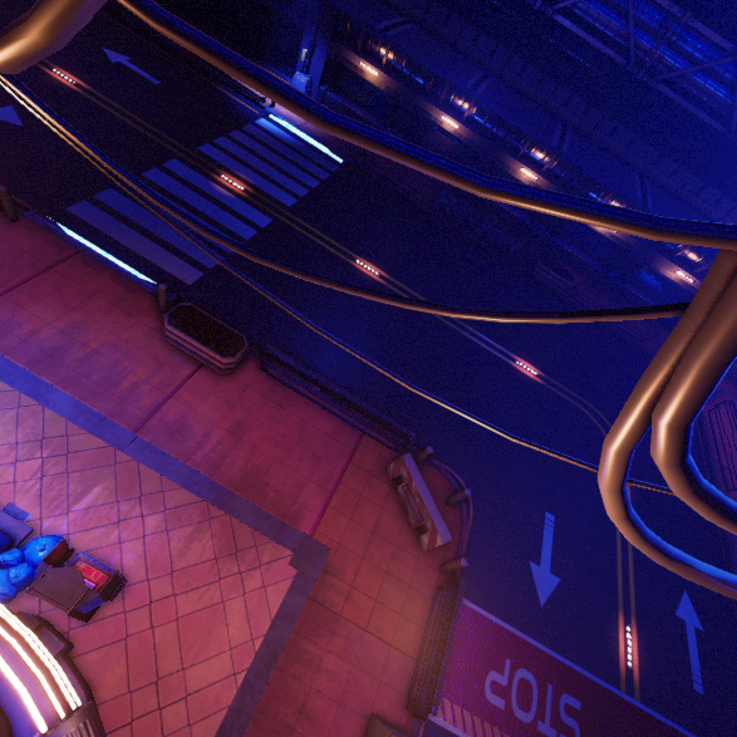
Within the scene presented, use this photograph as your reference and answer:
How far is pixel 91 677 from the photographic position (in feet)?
24.4

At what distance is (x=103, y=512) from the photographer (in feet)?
28.9

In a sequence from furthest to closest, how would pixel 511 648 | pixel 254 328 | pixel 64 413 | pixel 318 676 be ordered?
1. pixel 254 328
2. pixel 511 648
3. pixel 64 413
4. pixel 318 676

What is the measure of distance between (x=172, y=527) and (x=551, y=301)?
1961 cm

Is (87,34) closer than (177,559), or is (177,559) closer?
(177,559)

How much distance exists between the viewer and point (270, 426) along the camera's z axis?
11.3 meters

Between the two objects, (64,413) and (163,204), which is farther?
(64,413)

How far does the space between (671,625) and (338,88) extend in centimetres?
2838

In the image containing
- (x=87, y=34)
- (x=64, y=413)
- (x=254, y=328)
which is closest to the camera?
(x=64, y=413)

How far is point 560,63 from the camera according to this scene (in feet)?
58.4

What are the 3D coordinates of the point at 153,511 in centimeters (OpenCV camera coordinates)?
(-481, 320, 916)

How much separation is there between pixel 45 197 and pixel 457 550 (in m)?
16.6

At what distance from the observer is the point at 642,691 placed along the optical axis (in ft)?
37.0

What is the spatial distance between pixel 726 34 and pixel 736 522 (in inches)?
1626

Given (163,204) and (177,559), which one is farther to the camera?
(177,559)

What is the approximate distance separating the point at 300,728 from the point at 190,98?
23.5m

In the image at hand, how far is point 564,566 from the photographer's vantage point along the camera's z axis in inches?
493

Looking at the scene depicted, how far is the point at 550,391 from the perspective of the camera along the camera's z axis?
16896 millimetres

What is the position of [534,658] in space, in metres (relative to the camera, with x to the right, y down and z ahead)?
(4.40, 7.67, 10.68)

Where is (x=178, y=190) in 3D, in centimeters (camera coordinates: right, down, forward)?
(-714, -675, 1519)

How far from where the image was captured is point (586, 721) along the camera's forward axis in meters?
10.3

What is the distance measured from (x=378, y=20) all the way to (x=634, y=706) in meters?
25.2

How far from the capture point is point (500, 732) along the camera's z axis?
9.48 metres
